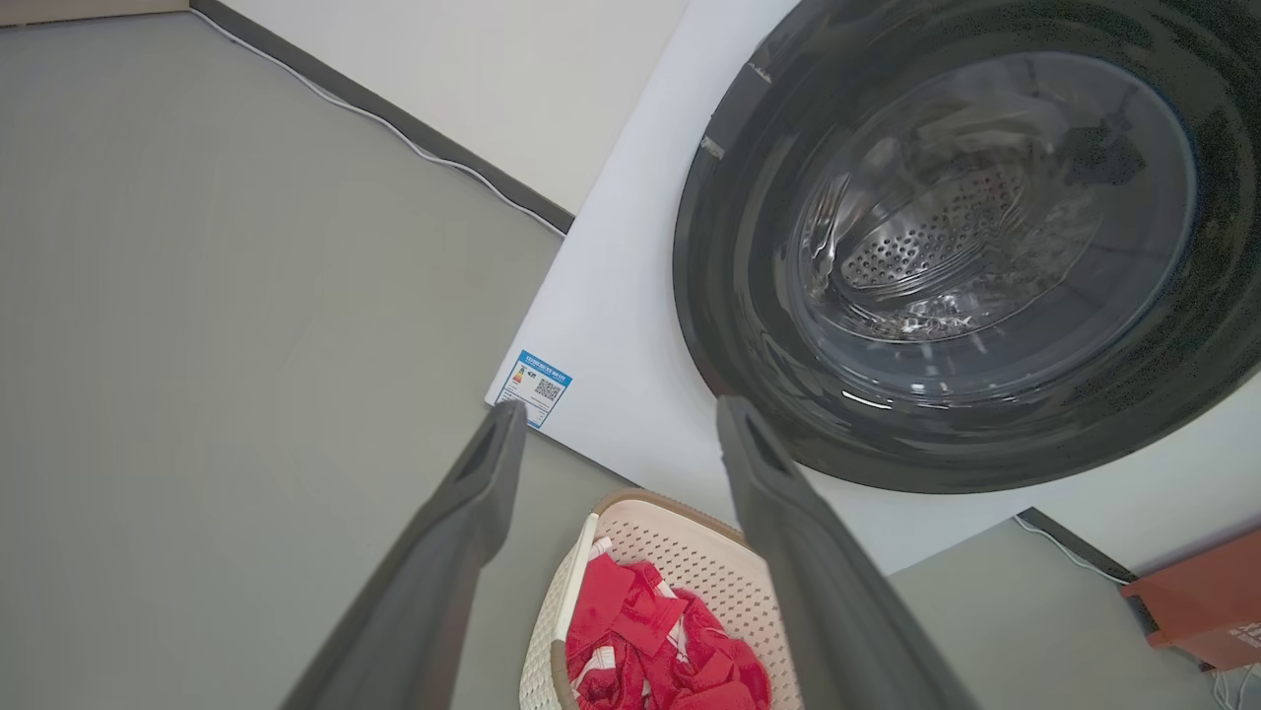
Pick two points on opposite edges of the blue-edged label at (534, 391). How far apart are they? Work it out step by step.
Physical size ≈ 7.4 cm
Edges: (507, 375), (556, 404)
Apparent size = √((556 - 507)² + (404 - 375)²) = 57 px
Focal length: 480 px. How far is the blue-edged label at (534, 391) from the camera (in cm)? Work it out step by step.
Depth = focal length × physical size / apparent size = 480 × 7.4 / 57 = 62.3 cm
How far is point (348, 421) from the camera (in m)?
0.534
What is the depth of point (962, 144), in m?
0.383
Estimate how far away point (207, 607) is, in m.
0.364
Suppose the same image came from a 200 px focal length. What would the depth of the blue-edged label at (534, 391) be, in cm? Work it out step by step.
Depth = focal length × physical size / apparent size = 200 × 7.4 / 57 = 26.0 cm
